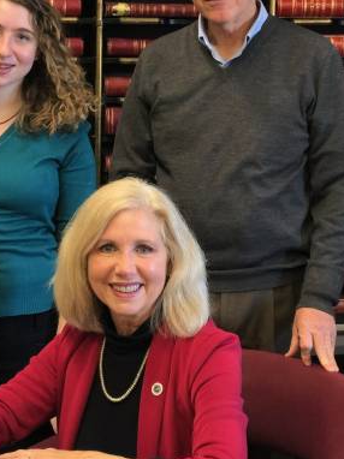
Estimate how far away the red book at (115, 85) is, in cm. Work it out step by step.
Edge pixels: (103, 84), (129, 84)
Real size ≈ 12.9 cm
Size in the image = 129 − 103 = 26 px
Focal length ≈ 920 px
Distance = focal length × real size ÷ size in the image = 920 × 12.9 ÷ 26 = 456.5 cm
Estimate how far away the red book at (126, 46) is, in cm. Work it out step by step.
Edge pixels: (107, 40), (151, 41)
Real size ≈ 21.9 cm
Size in the image = √((151 − 107)² + (41 − 40)²) = 44 px
Distance = focal length × real size ÷ size in the image = 920 × 21.9 ÷ 44 = 457.9 cm
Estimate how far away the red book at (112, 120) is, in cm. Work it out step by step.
Edge pixels: (113, 106), (109, 134)
Real size ≈ 14.1 cm
Size in the image = √((113 − 109)² + (134 − 106)²) = 28 px
Distance = focal length × real size ÷ size in the image = 920 × 14.1 ÷ 28 = 463.3 cm
